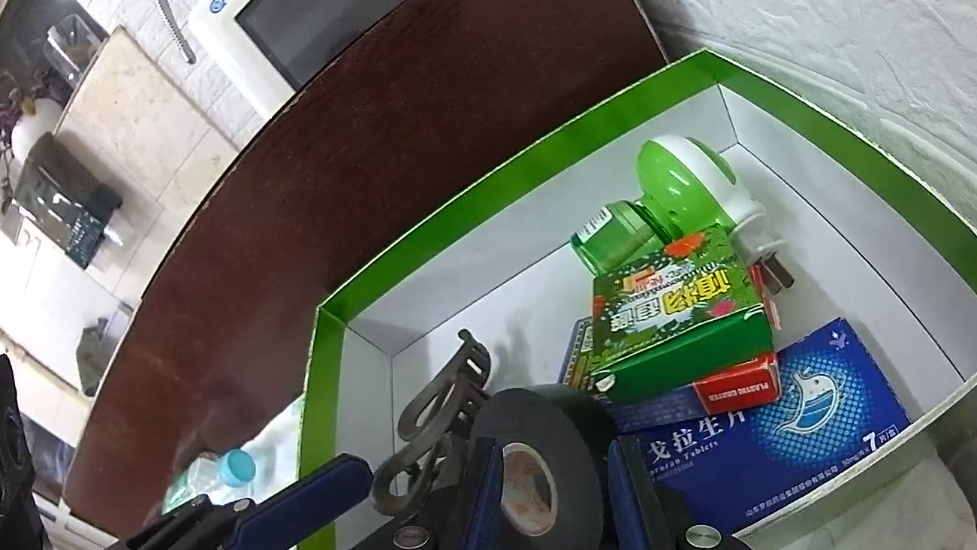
The camera is separated from the black tape roll by 14.3cm.
Looking through the camera, the green-rimmed white box at (878,252) is about 15.4cm away.
The physical width of the green carton comes out to 5.7cm.
Between the black tape roll at (535,415) and the green-rimmed white box at (878,252), the distance is 15.0cm.
